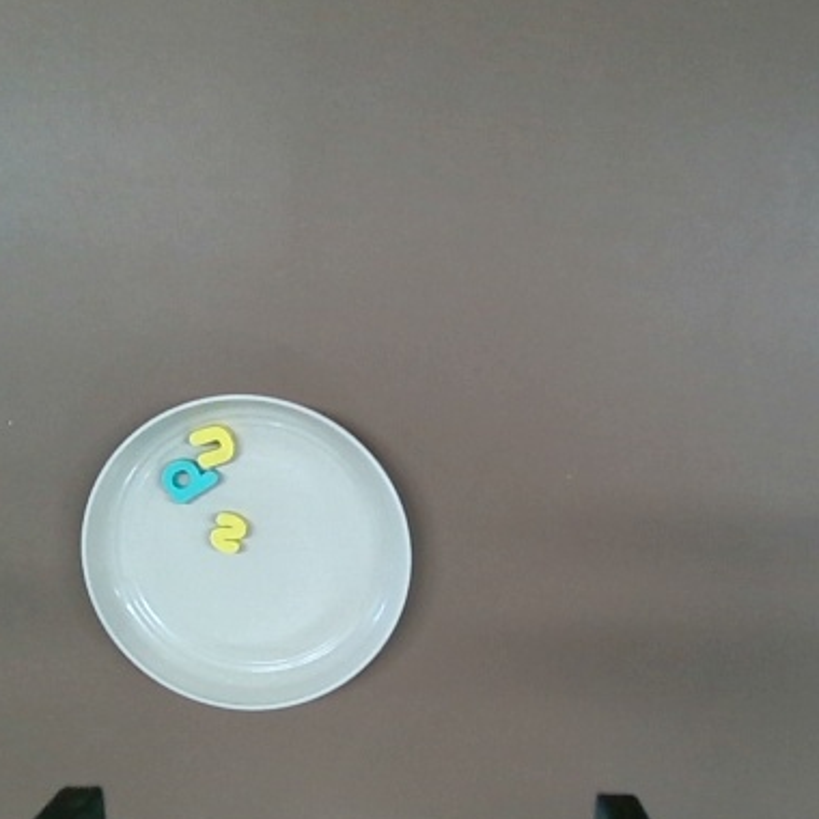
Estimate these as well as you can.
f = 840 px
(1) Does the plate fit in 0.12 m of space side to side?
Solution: no
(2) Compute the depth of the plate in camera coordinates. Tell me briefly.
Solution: Depth: 0.533 m.
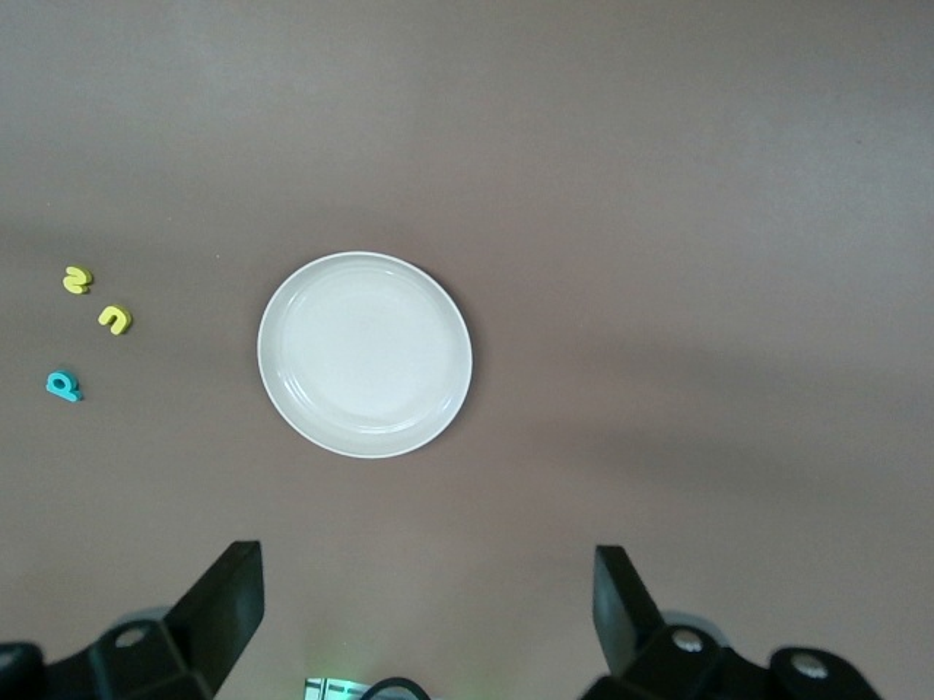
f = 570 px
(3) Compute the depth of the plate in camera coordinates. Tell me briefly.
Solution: Depth: 0.535 m.
